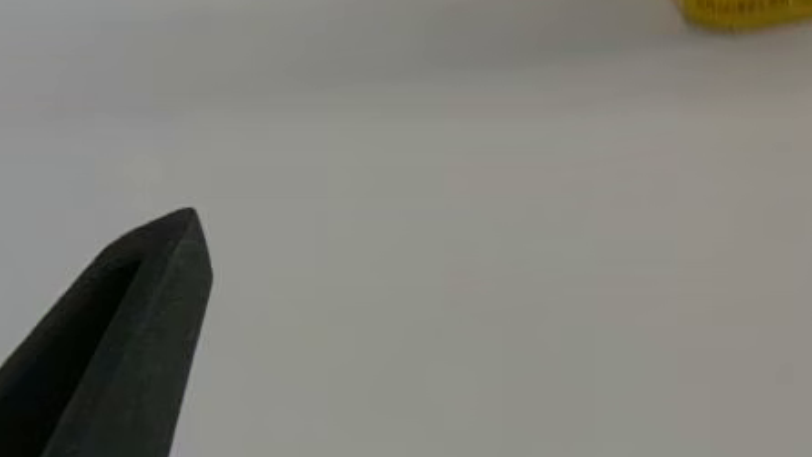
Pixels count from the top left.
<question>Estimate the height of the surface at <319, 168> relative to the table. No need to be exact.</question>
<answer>about 0 cm</answer>
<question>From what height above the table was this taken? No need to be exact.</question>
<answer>about 20 cm</answer>
